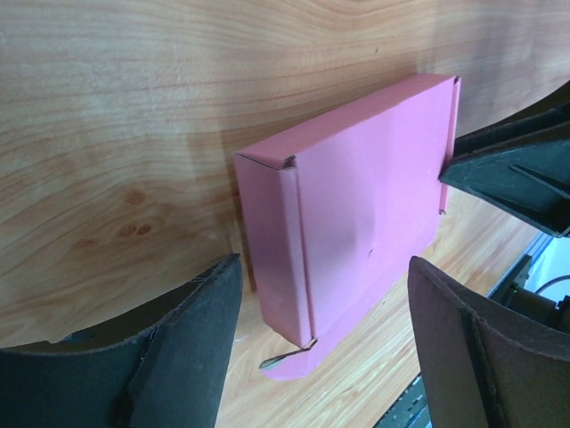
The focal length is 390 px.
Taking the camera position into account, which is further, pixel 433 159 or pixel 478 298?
pixel 433 159

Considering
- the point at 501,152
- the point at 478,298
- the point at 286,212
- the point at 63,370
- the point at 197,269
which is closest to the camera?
the point at 63,370

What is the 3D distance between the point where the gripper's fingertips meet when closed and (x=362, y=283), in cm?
3.3

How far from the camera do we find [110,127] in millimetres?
110

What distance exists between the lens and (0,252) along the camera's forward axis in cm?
10.3

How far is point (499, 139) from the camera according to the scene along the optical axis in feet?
0.67

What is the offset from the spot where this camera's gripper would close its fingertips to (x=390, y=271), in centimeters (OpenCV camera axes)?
(3.9, 1.1, 4.4)

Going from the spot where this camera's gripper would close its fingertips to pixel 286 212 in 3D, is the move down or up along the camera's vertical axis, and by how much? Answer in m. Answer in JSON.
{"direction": "up", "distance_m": 0.019}

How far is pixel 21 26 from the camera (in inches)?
3.60

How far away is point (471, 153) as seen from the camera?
0.20m

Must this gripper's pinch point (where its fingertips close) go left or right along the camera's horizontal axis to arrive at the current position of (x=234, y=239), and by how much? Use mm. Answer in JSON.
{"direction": "left", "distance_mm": 35}

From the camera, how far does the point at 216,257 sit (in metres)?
0.15

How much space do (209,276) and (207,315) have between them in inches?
0.58

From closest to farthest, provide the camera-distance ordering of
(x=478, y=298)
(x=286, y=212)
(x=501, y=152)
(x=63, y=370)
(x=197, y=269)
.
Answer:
(x=63, y=370), (x=478, y=298), (x=286, y=212), (x=197, y=269), (x=501, y=152)

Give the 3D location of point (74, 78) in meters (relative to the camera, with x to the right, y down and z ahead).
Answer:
(-0.052, -0.034, 0.101)

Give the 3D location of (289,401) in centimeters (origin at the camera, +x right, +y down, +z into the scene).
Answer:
(0.3, 10.9, 22.2)

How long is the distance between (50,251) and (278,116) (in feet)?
0.28

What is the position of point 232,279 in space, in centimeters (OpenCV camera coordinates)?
(-1.7, 2.2, 13.4)

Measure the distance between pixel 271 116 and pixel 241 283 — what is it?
0.06 meters

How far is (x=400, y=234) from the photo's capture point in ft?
0.62

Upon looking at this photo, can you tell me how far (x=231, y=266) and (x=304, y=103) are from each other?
7.0 centimetres

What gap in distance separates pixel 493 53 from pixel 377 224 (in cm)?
18.3

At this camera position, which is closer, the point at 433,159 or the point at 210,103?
the point at 210,103

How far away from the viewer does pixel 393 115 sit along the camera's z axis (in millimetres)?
153

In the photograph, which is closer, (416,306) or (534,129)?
(416,306)

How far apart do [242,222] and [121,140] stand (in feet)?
0.18

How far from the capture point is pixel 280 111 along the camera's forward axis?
148 mm
